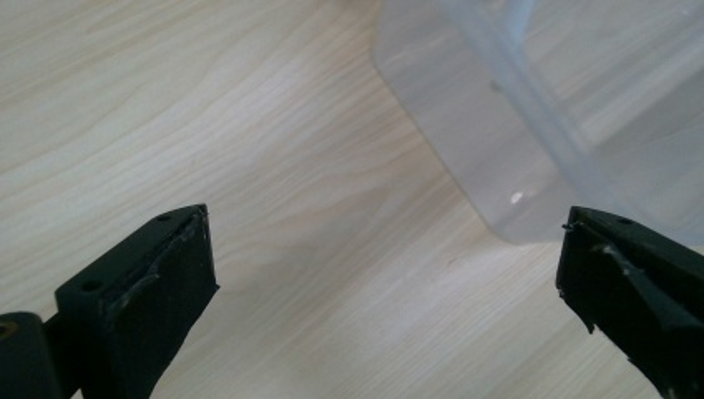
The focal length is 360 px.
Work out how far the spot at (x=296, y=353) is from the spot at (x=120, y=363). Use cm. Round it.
15 cm.
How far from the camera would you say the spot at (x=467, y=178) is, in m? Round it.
0.23 m.
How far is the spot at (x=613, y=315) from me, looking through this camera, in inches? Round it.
3 in.
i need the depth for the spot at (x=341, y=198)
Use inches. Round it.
9 in.
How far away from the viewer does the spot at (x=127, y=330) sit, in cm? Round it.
6 cm.
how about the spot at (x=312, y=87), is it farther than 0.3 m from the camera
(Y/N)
N.
